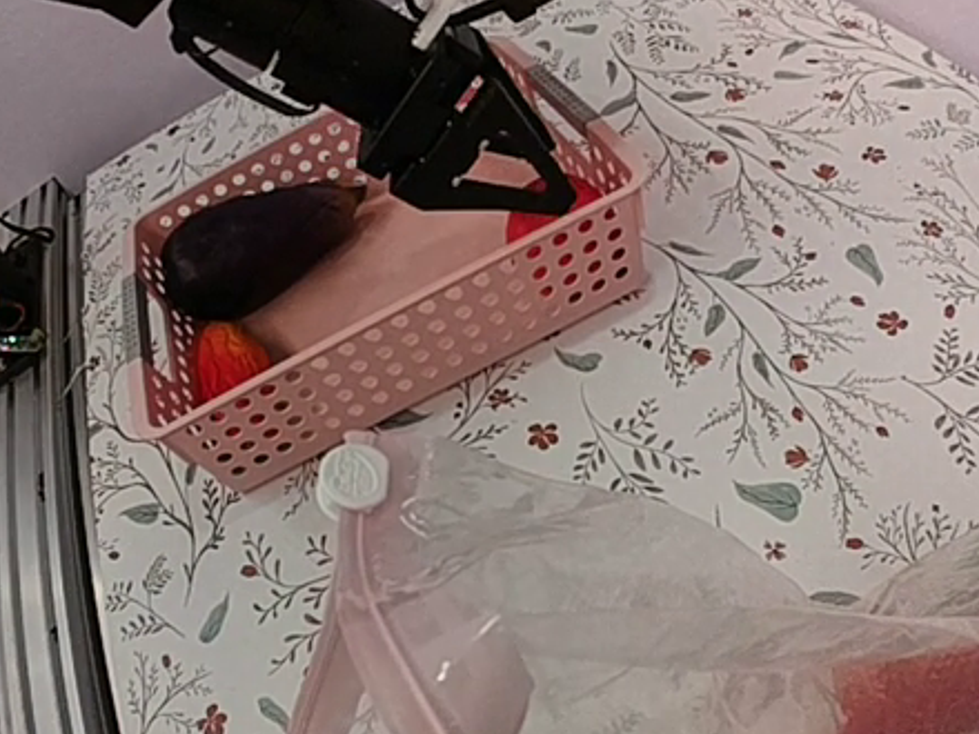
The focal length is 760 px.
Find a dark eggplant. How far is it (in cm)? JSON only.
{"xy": [236, 252], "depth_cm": 46.7}
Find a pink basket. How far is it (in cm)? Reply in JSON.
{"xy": [430, 296], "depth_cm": 35.8}
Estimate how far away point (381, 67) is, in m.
0.315
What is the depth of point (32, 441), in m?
0.513
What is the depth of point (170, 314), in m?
0.471
